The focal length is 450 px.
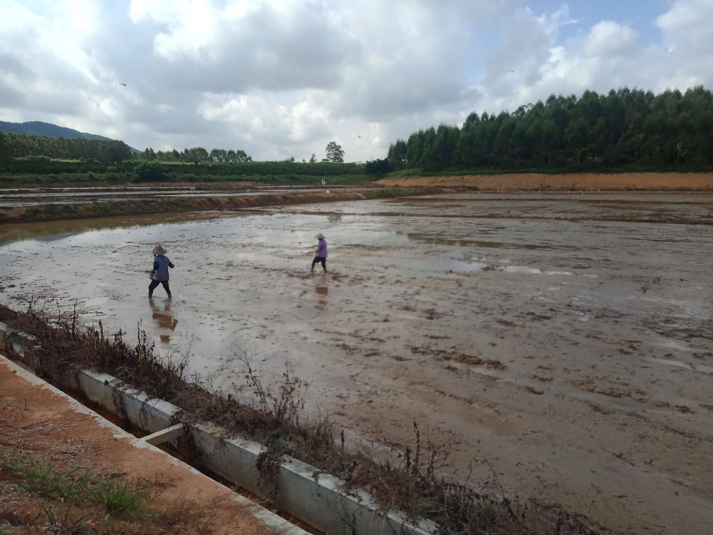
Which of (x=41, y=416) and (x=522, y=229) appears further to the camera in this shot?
(x=522, y=229)

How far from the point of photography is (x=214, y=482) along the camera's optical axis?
11.4ft

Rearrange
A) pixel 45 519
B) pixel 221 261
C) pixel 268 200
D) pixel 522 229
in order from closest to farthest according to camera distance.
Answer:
1. pixel 45 519
2. pixel 221 261
3. pixel 522 229
4. pixel 268 200

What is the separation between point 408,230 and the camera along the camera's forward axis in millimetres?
20328

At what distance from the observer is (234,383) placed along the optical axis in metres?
5.63

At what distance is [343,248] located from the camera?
15875 millimetres

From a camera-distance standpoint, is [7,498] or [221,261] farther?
[221,261]

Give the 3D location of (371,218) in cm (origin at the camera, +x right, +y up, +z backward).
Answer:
(88, 289, -2672)

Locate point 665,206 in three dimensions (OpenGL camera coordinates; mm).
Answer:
(20947, 4139, -30750)

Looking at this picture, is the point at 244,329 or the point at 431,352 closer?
the point at 431,352

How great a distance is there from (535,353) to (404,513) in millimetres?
3851

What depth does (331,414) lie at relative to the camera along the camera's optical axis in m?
4.84

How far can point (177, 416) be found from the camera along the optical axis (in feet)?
14.2

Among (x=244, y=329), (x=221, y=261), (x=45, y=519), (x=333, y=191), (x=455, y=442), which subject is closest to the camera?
(x=45, y=519)

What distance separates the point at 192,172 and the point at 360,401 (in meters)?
76.1

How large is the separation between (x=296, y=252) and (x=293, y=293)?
5465 mm

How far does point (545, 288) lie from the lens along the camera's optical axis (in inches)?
376

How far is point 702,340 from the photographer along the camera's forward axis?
6504 millimetres

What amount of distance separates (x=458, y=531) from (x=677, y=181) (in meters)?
66.9

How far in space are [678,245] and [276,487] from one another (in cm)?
1604

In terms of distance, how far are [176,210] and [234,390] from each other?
28.4m

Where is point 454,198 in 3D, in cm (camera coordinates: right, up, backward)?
(1003, 704, -4634)

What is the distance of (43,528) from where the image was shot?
2.67 metres
